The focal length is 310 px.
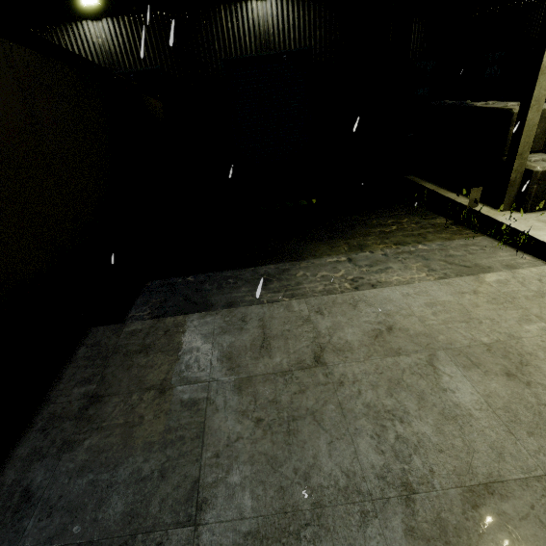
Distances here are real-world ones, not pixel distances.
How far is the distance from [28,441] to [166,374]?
131 centimetres

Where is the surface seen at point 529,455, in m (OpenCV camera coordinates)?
(1.91, 1.36, 2.38)

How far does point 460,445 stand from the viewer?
8.15ft

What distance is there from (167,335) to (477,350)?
356 cm

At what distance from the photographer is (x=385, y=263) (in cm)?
620

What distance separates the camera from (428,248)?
6604 millimetres

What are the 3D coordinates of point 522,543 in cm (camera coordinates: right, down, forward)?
(152, 166, 195)

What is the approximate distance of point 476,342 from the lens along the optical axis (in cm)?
339

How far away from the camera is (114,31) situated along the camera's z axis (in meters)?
9.19

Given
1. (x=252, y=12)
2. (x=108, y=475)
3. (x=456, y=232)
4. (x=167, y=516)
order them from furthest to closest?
(x=252, y=12), (x=456, y=232), (x=108, y=475), (x=167, y=516)

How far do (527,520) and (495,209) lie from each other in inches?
264

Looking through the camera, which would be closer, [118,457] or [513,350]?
[118,457]

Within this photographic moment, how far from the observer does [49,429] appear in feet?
9.52

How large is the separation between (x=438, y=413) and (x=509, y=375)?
891mm

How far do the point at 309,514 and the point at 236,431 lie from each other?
2.80ft

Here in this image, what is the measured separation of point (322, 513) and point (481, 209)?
661cm

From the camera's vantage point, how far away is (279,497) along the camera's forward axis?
227cm

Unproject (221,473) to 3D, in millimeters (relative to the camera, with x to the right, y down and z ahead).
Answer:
(-407, 1585, 2443)

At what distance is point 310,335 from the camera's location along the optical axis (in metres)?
3.71

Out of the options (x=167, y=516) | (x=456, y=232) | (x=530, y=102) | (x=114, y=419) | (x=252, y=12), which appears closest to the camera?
(x=167, y=516)

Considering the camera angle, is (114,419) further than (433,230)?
No

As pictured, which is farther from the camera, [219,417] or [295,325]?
[295,325]

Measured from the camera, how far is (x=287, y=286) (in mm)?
5765
